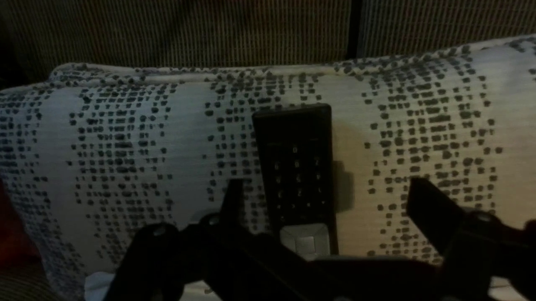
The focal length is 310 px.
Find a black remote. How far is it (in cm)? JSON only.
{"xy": [295, 179], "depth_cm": 19.4}
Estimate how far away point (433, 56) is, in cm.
23.8
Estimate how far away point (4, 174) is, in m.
0.285
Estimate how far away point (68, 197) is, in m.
0.267
